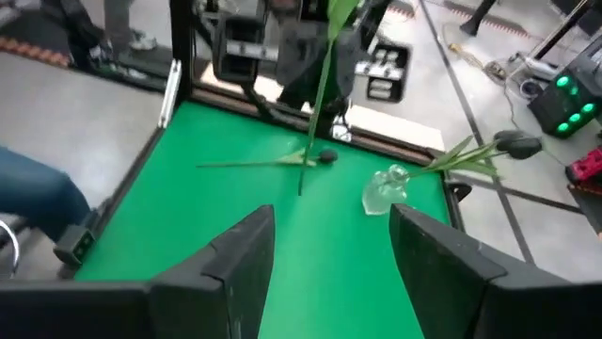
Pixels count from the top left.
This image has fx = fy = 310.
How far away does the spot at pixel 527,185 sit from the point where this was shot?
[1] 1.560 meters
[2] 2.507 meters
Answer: [2] 2.507 meters
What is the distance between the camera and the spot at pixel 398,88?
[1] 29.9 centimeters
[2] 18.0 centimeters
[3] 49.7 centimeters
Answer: [1] 29.9 centimeters
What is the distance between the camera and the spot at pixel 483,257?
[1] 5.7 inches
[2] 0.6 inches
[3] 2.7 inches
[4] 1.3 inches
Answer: [3] 2.7 inches
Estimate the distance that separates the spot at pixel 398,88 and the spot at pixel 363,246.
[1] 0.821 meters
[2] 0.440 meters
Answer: [2] 0.440 meters
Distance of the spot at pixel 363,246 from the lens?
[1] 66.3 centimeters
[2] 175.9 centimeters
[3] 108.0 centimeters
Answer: [1] 66.3 centimeters
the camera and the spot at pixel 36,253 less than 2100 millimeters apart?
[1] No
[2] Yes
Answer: [2] Yes
